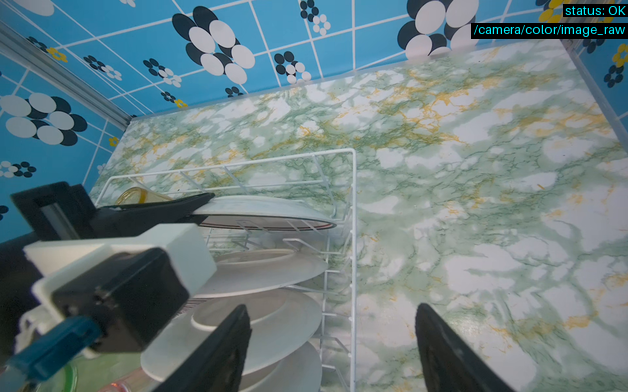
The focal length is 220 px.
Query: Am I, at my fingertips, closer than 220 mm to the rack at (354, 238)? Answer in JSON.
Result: {"estimate": true}
